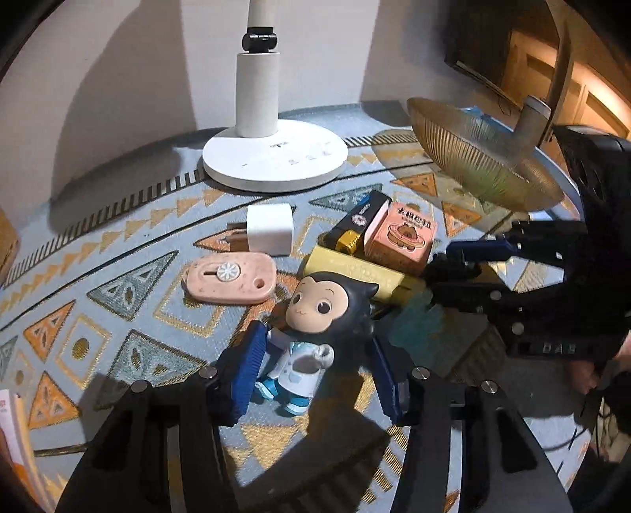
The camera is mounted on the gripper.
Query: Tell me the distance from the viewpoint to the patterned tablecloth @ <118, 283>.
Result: 133 millimetres
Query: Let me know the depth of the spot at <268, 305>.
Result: 139 millimetres
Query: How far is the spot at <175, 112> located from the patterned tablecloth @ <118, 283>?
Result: 226 millimetres
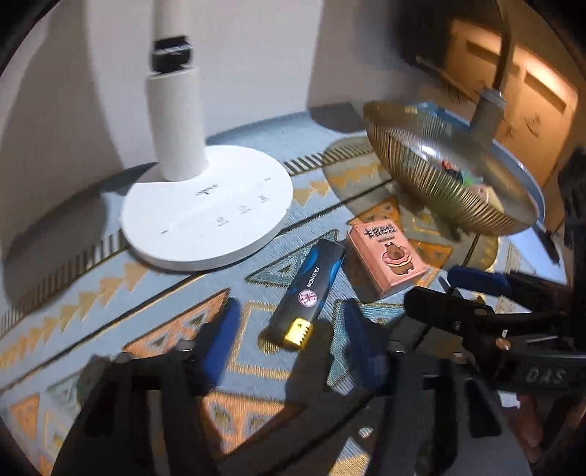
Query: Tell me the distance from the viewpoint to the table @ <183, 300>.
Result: 132 millimetres
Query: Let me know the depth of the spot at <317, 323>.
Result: 133 millimetres
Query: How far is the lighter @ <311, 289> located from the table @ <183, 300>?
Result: 84 millimetres
